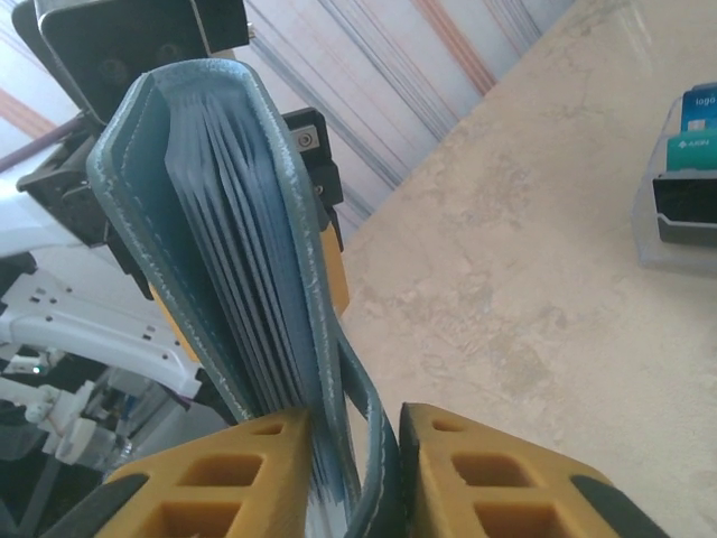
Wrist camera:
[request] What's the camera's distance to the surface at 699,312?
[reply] 30.4 cm
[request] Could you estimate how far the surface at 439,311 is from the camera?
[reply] 48.9 cm
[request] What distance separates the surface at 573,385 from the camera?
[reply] 33.7 cm
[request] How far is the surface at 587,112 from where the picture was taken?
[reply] 50.3 cm
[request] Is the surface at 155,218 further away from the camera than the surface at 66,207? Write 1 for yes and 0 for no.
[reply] 0
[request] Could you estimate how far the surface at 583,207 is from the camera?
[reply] 42.9 cm
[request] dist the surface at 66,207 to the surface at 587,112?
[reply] 52.1 cm
